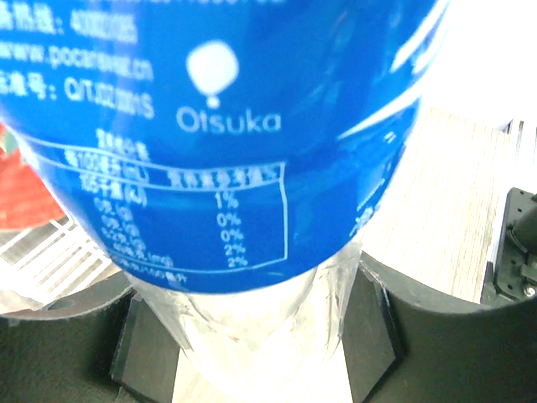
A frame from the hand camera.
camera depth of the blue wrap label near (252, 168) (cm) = 5.7
